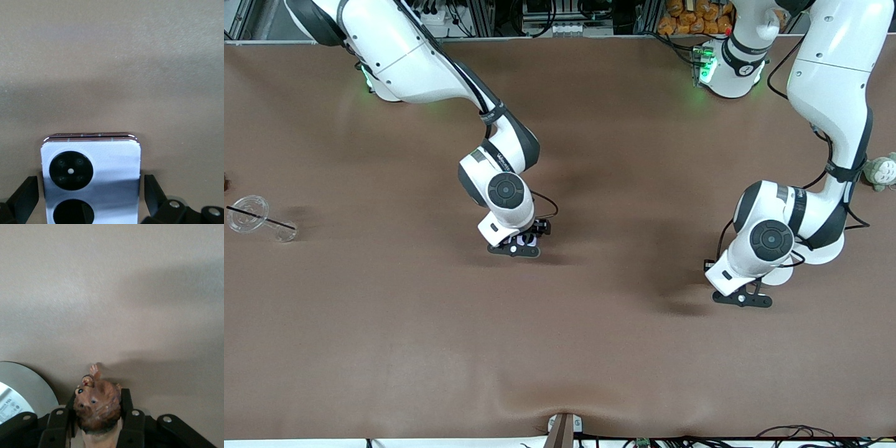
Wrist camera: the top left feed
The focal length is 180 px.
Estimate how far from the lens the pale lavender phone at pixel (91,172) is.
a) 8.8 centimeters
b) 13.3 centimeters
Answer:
b
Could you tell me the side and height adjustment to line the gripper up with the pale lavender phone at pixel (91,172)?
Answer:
right 0.2 centimeters, up 1.9 centimeters
